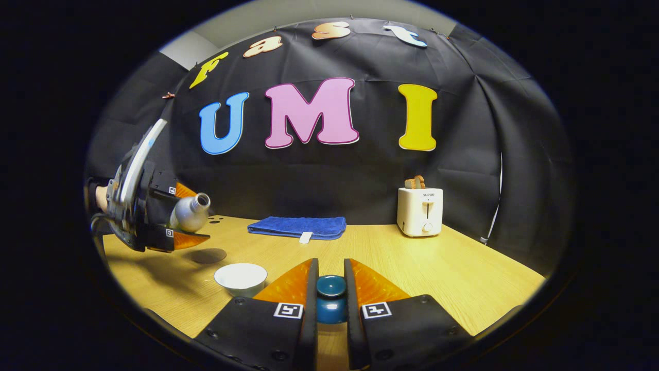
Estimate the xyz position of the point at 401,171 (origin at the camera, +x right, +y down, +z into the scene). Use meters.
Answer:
(0.273, -0.080, 0.590)

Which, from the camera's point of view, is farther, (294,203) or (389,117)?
(294,203)

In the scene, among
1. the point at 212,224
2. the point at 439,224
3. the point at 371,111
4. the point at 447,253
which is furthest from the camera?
the point at 212,224

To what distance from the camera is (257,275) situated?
0.624 feet

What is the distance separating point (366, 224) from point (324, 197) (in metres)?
0.226

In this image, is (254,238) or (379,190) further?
(379,190)

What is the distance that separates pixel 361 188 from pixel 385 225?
0.205 meters

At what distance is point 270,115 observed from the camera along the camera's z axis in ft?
1.934

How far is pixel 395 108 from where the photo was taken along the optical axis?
1.686 ft

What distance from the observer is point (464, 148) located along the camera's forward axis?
475mm

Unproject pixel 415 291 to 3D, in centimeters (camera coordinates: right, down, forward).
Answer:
(13.7, 18.5, 19.3)

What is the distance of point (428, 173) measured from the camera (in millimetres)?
566

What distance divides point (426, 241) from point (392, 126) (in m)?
0.463

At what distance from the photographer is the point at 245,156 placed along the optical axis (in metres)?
0.646

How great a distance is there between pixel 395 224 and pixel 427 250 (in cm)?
29.5

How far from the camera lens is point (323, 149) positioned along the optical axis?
604 mm

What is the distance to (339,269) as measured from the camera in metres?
0.306
